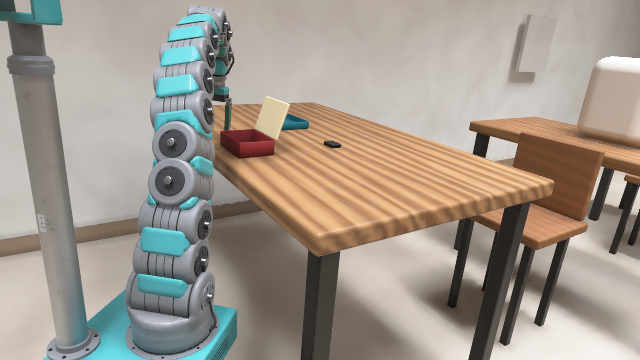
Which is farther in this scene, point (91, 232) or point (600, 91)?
point (91, 232)

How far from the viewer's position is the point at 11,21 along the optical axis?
0.59m

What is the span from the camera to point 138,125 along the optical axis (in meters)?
2.08

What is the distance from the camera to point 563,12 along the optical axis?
372.6 centimetres

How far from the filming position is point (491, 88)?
3.51 m

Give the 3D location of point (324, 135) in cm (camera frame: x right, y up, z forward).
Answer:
(1.6, 15.9, 148.1)

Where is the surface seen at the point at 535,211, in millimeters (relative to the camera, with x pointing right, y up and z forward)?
(853, -125, 1645)

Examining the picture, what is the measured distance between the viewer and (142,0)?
1.92 metres

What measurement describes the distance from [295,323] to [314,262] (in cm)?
89.5

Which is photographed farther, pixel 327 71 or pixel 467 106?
pixel 467 106

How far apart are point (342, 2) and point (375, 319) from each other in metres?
1.82

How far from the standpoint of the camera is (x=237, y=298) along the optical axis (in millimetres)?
1759

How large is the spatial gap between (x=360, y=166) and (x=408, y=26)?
6.555ft

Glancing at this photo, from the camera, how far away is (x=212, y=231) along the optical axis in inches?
91.10

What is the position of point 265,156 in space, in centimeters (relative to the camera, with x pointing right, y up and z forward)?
(-15.5, 6.7, 118.3)

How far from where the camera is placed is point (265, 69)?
235.5cm

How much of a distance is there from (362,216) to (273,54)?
5.715 ft

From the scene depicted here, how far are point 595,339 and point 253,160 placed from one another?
5.136ft

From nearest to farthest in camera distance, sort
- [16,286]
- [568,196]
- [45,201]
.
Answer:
[45,201], [568,196], [16,286]

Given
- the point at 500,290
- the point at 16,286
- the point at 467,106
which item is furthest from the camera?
the point at 467,106

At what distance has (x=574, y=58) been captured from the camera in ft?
13.34

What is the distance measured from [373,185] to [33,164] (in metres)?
0.69

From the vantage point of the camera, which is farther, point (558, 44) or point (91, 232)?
point (558, 44)
